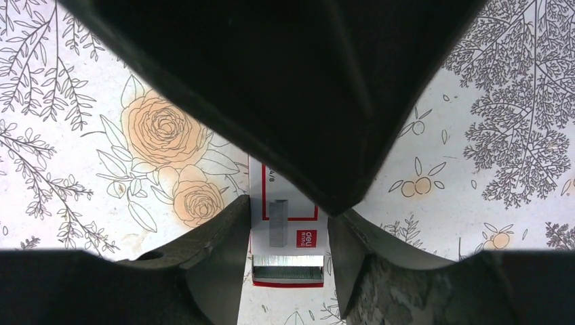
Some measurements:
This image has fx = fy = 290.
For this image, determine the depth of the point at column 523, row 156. It's roughly 6.1 inches from the lens.
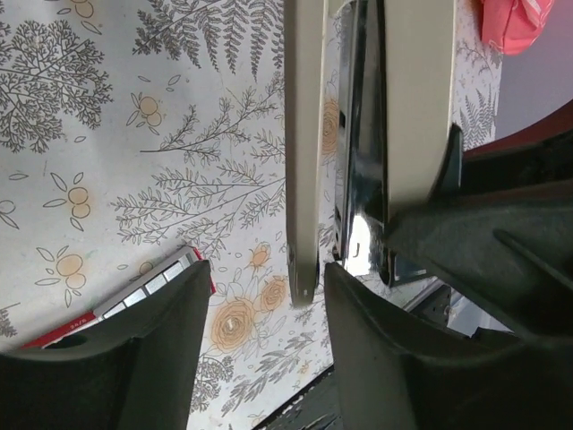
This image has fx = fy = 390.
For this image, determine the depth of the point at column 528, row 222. It's roughly 4.7 inches from the lens.
